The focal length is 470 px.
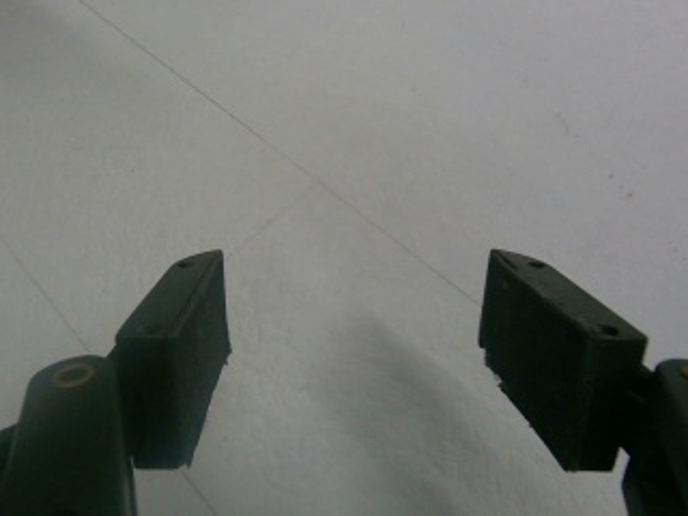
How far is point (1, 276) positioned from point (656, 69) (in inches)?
10.39

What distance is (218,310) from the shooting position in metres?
0.094

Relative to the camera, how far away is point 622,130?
18.6cm

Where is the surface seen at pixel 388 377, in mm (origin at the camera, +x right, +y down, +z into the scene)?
(13, 35, 136)

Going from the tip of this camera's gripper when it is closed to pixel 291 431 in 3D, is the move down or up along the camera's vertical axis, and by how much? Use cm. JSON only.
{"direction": "down", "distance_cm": 4.1}

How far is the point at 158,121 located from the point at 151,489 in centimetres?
13.2

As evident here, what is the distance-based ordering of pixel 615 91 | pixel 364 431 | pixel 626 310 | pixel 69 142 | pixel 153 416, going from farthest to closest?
pixel 615 91 > pixel 69 142 > pixel 626 310 > pixel 364 431 > pixel 153 416

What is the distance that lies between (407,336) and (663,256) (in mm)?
90

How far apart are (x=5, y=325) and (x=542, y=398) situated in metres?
0.151

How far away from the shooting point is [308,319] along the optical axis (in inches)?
5.67

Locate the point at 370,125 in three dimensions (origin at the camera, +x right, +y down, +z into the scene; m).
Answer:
(0.010, -0.051, 0.183)

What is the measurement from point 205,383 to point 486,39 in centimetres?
19.4

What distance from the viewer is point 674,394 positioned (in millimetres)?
64

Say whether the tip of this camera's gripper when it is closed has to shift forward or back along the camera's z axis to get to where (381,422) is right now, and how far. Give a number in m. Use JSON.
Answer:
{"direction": "forward", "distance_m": 0.018}

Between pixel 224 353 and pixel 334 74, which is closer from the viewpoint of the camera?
pixel 224 353

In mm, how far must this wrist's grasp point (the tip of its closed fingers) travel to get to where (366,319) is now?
35

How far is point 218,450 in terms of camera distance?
12.5 cm

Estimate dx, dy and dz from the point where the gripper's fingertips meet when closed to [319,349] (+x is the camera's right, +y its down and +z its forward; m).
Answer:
(-0.009, 0.021, 0.027)

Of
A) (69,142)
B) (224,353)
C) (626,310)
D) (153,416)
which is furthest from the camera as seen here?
(69,142)

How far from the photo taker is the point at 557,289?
0.083 metres

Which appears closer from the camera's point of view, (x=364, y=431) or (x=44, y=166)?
(x=364, y=431)

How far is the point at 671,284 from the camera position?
154mm

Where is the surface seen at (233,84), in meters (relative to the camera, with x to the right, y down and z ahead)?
(-0.046, -0.072, 0.191)

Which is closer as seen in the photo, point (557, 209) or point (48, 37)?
point (557, 209)

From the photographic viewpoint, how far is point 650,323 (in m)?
0.148

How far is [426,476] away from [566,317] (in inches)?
2.79

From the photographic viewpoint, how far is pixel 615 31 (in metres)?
0.215
